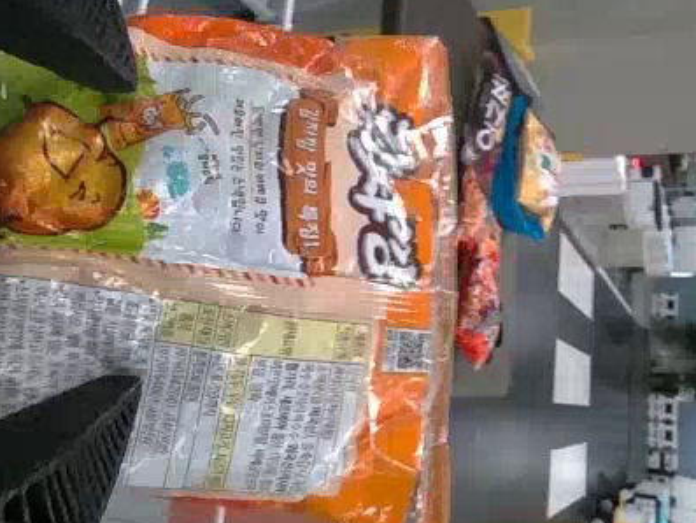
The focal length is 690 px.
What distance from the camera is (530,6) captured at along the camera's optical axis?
1541mm

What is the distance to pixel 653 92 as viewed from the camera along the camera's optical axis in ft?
5.462

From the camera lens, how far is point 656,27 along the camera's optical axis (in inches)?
55.09

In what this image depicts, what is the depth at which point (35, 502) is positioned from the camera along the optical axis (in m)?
0.131

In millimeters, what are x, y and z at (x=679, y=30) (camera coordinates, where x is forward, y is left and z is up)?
(1396, -702, 490)

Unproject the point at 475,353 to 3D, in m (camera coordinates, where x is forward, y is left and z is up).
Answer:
(1.242, -0.231, -0.166)

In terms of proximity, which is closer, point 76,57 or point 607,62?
point 76,57

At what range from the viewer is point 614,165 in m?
2.308

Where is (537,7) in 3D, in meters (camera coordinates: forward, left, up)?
(1.531, -0.433, 0.582)

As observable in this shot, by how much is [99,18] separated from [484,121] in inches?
47.06

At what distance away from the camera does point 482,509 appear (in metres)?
4.123

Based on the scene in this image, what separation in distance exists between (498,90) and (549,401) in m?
4.745

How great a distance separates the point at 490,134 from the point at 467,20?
23.2 cm

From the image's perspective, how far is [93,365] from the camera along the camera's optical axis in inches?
6.97

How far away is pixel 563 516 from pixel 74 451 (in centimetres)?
656.7

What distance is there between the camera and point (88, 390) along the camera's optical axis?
16.4 centimetres

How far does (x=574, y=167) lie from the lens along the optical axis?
7.731ft

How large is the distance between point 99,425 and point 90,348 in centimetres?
2.9

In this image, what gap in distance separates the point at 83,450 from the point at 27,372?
0.121ft
